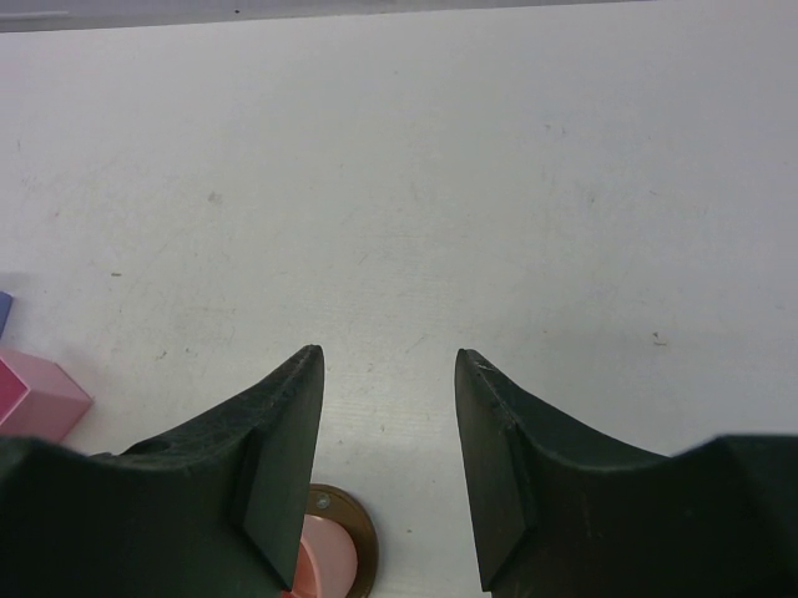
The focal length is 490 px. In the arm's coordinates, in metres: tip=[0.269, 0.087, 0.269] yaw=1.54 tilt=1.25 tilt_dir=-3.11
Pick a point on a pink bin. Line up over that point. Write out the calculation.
Pink bin: at (43, 404)
Spot straight below the gripper: (449, 443)
Error right in the image ≈ -0.339 m
Error up in the image ≈ 0.031 m
Image right, in the arm's axes = (cos(yaw), sin(yaw)) = (cos(1.54), sin(1.54)) = (0.031, 1.000)
Image up, in the arm's axes = (-sin(yaw), cos(yaw)) = (-1.000, 0.031)
Move = error right × image right + error up × image up = -0.339 × (0.031, 1.000) + 0.031 × (-1.000, 0.031) = (-0.042, -0.338) m
Goal = tip + move = (0.269, 0.087) + (-0.042, -0.338) = (0.227, -0.251) m
Length of the move = √((-0.042)² + (-0.338)²) = 0.341 m
Lined up before the move (within 0.02 m)? 0.341 ≥ 0.02, so no
